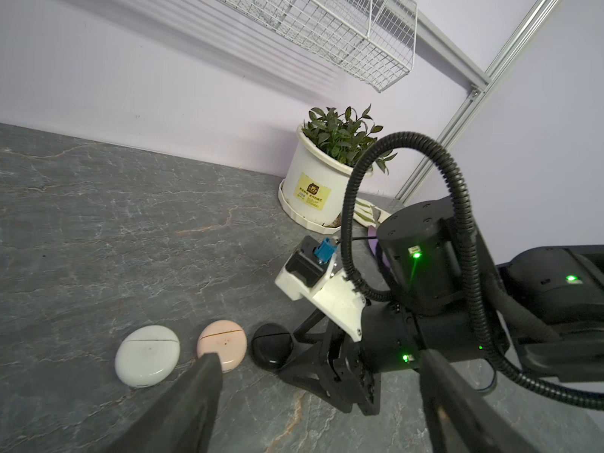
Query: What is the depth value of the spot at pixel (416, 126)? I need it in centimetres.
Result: About 72.8 centimetres from the camera.
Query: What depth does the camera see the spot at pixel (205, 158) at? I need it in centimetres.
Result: The spot at pixel (205, 158) sits about 54.4 centimetres away.
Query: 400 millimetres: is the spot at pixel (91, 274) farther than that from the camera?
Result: nope
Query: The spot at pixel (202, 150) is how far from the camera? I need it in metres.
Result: Its depth is about 0.536 metres.
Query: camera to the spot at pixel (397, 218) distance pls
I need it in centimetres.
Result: That's 20.9 centimetres.
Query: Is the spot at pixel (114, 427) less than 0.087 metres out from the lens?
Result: nope
